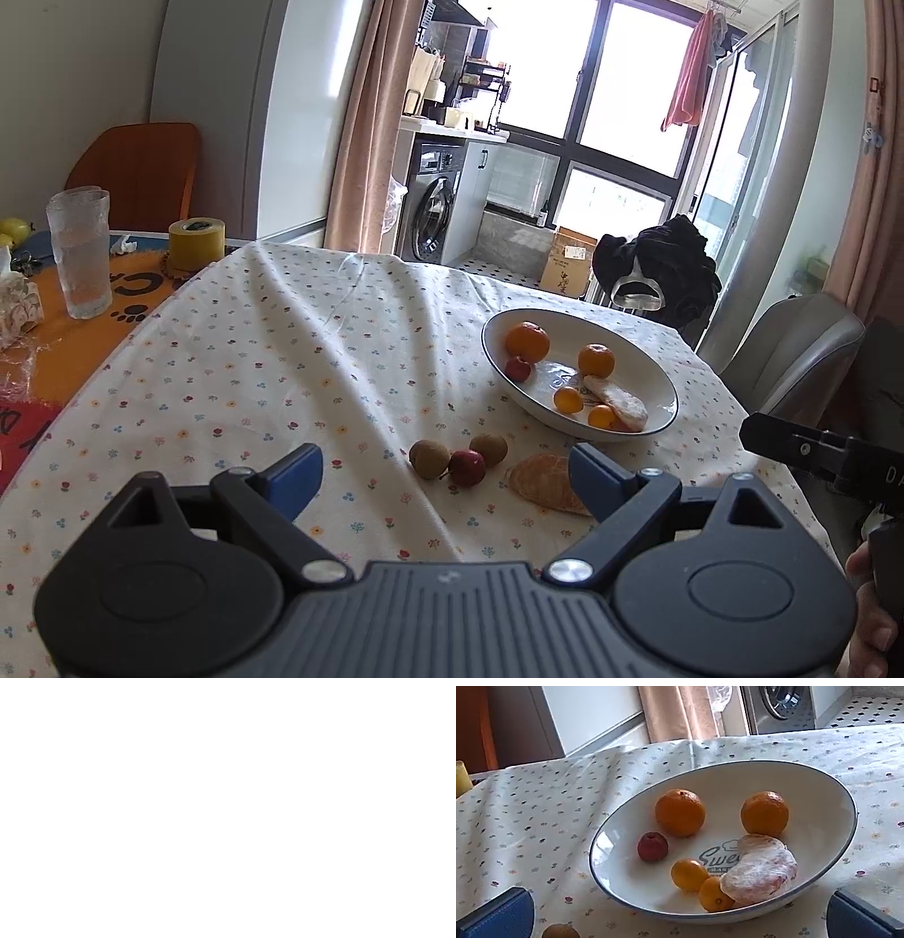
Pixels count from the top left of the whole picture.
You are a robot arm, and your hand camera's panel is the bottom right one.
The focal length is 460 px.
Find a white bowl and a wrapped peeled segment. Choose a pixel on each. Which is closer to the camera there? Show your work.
White bowl: pixel (837, 795), depth ~ 35.0 cm
Wrapped peeled segment: pixel (760, 868), depth ~ 29.7 cm
Compare the depths: 29.7 < 35.0
Closer to the camera: wrapped peeled segment
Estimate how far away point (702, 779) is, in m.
0.439
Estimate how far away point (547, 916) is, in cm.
35.2
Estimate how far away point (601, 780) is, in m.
0.585
